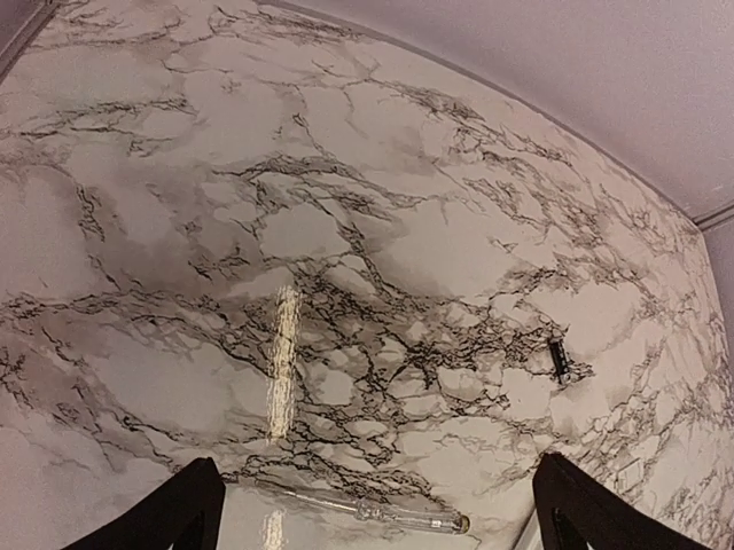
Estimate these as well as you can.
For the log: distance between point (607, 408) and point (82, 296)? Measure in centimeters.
roughly 43.1 cm
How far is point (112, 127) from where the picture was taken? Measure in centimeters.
roughly 20.7 cm
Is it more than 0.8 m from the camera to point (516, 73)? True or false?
false
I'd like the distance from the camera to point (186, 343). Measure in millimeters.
roughly 192 mm
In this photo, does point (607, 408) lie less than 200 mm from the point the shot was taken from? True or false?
false
